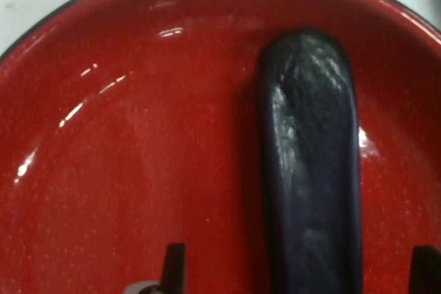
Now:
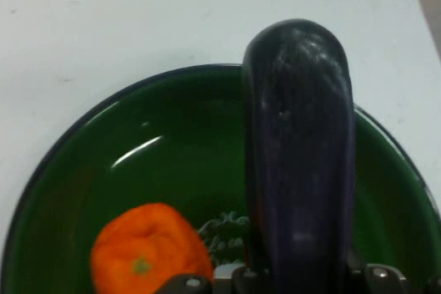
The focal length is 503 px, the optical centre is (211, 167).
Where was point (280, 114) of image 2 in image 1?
moved
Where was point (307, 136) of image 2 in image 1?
moved
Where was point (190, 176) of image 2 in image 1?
out of view
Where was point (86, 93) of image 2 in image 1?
out of view
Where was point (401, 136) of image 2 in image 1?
out of view
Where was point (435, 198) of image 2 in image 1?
out of view
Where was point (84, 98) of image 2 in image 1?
out of view
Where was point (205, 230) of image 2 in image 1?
out of view
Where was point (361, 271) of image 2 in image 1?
on the gripper
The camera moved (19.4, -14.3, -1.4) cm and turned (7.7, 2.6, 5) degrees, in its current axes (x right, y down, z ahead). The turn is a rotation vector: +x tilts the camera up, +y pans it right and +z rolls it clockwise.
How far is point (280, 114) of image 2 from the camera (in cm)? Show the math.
In image 1: it moved, so can't triangulate
Estimated depth: about 14.9 cm
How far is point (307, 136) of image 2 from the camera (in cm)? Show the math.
In image 1: it moved, so can't triangulate
Estimated depth: about 15.0 cm
